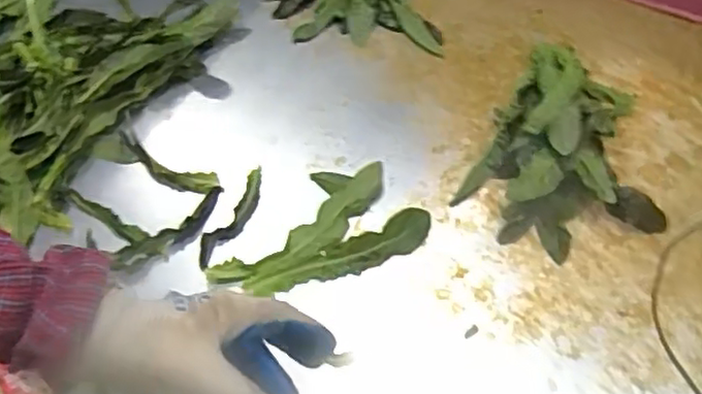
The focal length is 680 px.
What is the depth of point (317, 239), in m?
0.606
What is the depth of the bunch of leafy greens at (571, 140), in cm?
62.9
